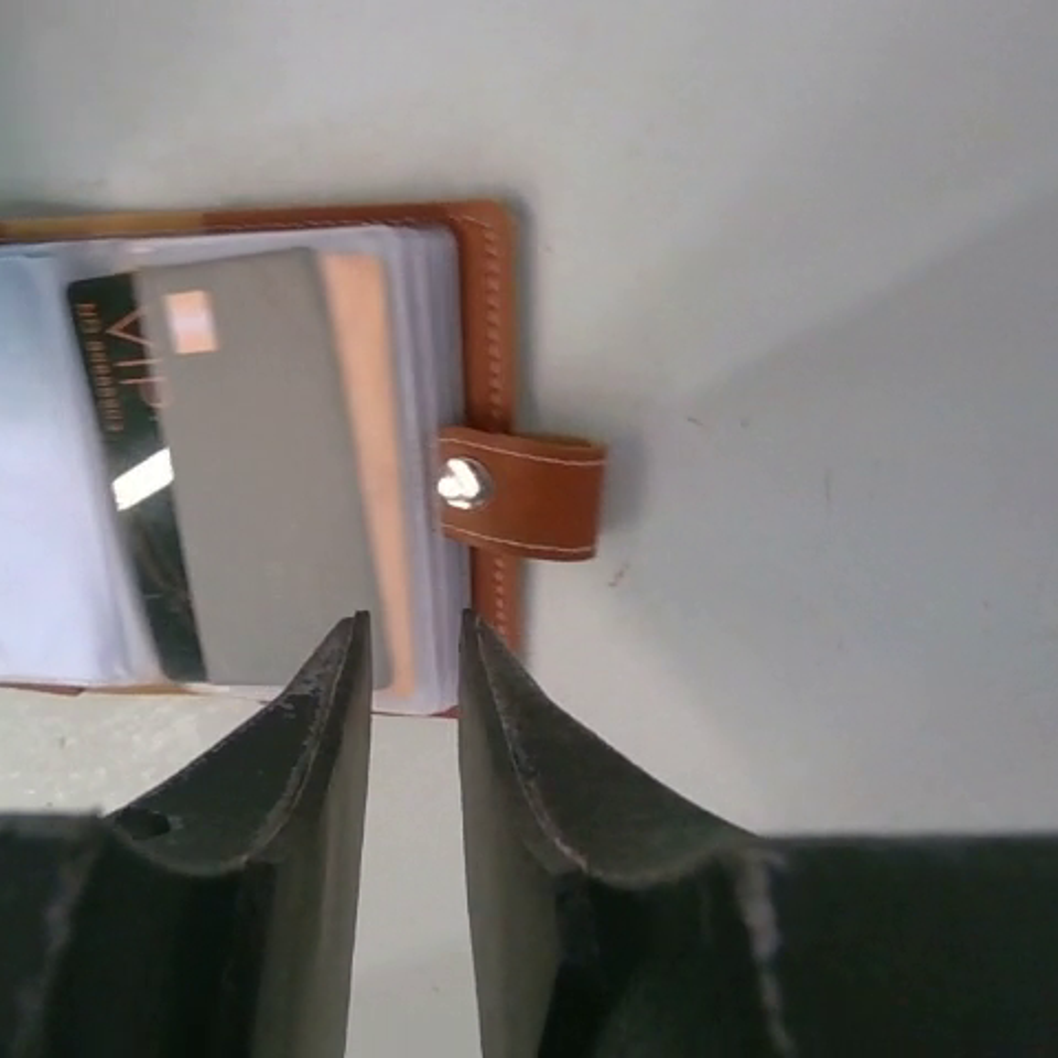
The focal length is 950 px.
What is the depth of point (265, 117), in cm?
17.0
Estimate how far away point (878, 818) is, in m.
0.189
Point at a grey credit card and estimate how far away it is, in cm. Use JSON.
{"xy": [236, 314], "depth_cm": 16.9}
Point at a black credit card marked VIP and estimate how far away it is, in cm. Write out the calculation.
Pixel: (106, 309)
Edges: (102, 278), (189, 679)
Apparent size = √((189 - 102)² + (679 - 278)²) = 410 px
Physical size ≈ 8.2 cm
Distance from the camera = focal length · physical size / apparent size = 950 · 8.2 / 410 = 19.0 cm
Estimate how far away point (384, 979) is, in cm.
23.5
